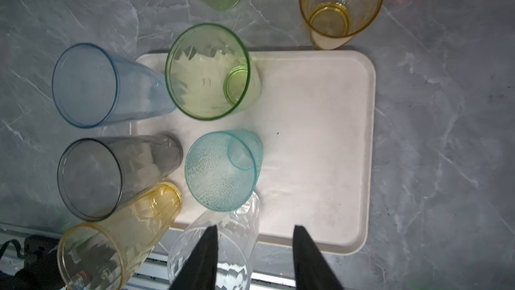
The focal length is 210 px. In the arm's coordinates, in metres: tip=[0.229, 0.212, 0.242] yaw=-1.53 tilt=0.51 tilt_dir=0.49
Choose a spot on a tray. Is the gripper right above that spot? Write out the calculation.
Tray: pixel (309, 117)
Where the gripper would land: (286, 151)
Gap right in the image ≈ 0.033 m
Gap up in the image ≈ 0.047 m
Image right, in the arm's axes = (cos(yaw), sin(yaw)) = (cos(-1.53), sin(-1.53)) = (0.041, -0.999)
Image up, in the arm's axes = (-sin(yaw), cos(yaw)) = (0.999, 0.041)
Move = gap right · image right + gap up · image up = 0.033 · (0.041, -0.999) + 0.047 · (0.999, 0.041) = (0.048, -0.031) m
Goal = tip + move = (0.229, 0.212) + (0.048, -0.031) = (0.277, 0.181) m
Length of the move = √(0.048² + (-0.031)²) = 0.057 m
Lined up (within 0.02 m)? 0.057 ≥ 0.02, so no
